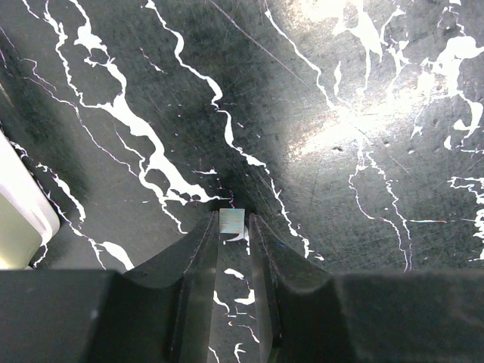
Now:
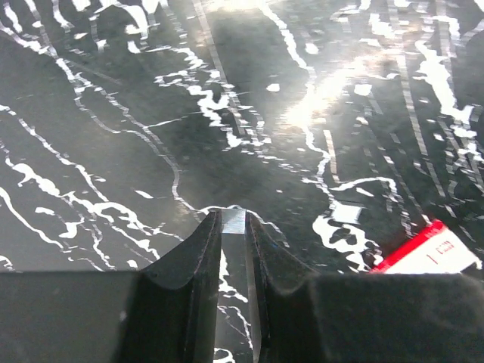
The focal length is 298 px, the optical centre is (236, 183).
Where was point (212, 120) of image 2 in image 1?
[479, 231]
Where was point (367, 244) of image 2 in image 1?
out of view
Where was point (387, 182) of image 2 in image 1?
out of view
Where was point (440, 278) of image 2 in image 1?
on the gripper
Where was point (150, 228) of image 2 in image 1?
hidden
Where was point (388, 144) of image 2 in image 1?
out of view
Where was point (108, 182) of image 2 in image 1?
[327, 262]
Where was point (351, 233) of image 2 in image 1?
out of view
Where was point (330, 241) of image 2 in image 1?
out of view
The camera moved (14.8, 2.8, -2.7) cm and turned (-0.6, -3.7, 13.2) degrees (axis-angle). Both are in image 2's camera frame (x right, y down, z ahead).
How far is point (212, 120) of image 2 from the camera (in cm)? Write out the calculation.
In image 1: (479, 231)
Lens distortion: small
Without the rotation = (479, 231) rotated by (0.6, 3.7, -13.2) degrees = (517, 168)
Shift in x = 517 - 212 = 305 px
Pixels from centre = 517 - 236 = 281 px
Depth = (focal length × move right - pixels from centre × move ahead) / shift = (298 × 14.8 - 281 × (-2.7)) / 305 = (4410.4 - (-758.7)) / 305 = 5169.1 / 305 = 16.9 cm
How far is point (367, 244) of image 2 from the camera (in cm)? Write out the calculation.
In image 1: out of view, so can't triangulate
Depth by eye ≈ 20.8 cm
